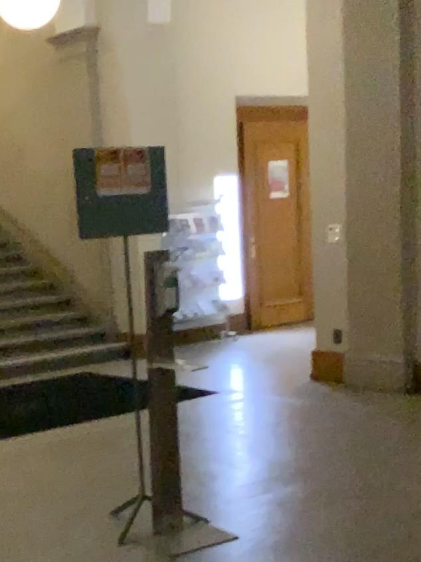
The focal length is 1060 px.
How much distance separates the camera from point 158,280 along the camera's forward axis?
4878 mm

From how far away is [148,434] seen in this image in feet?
16.1

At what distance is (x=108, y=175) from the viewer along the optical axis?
483 cm

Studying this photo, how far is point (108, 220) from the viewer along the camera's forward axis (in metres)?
4.83

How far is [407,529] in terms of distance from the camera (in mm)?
4716
